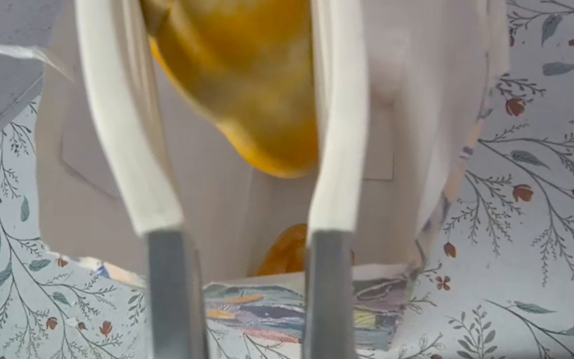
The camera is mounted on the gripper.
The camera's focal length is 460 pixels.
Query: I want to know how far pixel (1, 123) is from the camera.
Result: 510 millimetres from the camera.
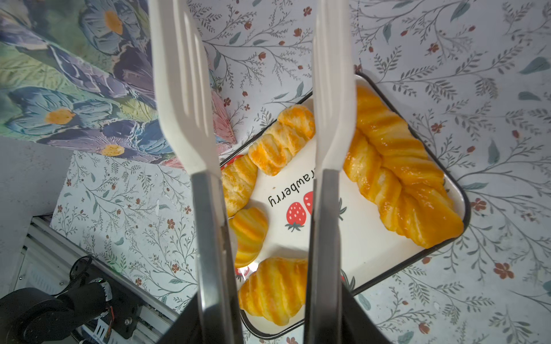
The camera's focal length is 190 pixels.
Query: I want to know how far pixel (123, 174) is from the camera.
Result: 431 millimetres from the camera.
